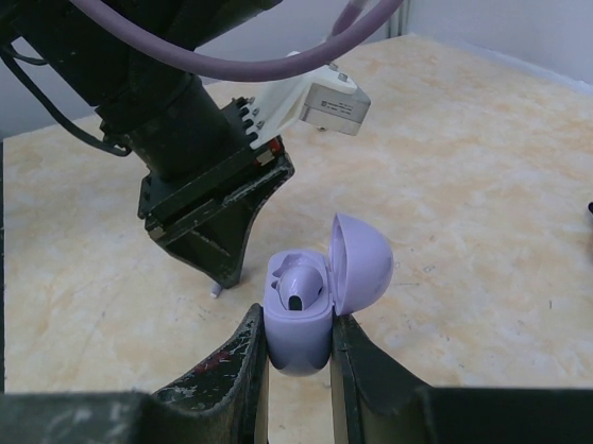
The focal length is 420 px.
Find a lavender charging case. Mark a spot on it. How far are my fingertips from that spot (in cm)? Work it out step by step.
Where the fingertips would meet: pixel (308, 315), depth ≈ 14.9 cm
Lavender charging case: pixel (308, 287), depth ≈ 11.9 cm
Ahead = object depth − fingertip depth = 11.9 − 14.9 = -3.0 cm
Right of the fingertips ≈ 0.1 cm
Down from the fingertips ≈ -1.2 cm
Total distance = √(ahead² + right² + down²) = √((-3.0)² + 0.1² + (-1.2)²) = 3.2 cm
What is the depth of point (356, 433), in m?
0.073
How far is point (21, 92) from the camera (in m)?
0.598
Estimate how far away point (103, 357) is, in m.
0.292
